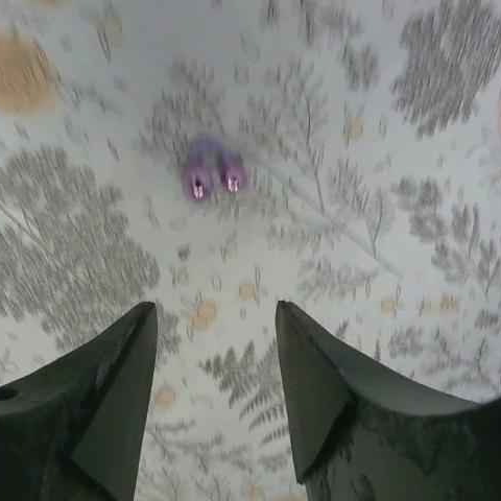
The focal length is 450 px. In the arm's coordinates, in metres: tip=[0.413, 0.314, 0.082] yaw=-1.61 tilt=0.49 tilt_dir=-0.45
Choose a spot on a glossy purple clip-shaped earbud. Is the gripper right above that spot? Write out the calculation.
Glossy purple clip-shaped earbud: pixel (231, 169)
Going straight down, the gripper lands at: (183, 228)
Gap right in the image ≈ 0.024 m
Gap up in the image ≈ 0.027 m
Image right, in the arm's axes = (cos(yaw), sin(yaw)) = (cos(-1.61), sin(-1.61)) = (-0.039, -0.999)
Image up, in the arm's axes = (-sin(yaw), cos(yaw)) = (0.999, -0.039)
Move = gap right × image right + gap up × image up = 0.024 × (-0.039, -0.999) + 0.027 × (0.999, -0.039) = (0.026, -0.025) m
Goal = tip + move = (0.413, 0.314) + (0.026, -0.025) = (0.439, 0.289) m
Length of the move = √(0.026² + (-0.025)²) = 0.036 m
Lined up (within 0.02 m)? 0.036 ≥ 0.02, so no
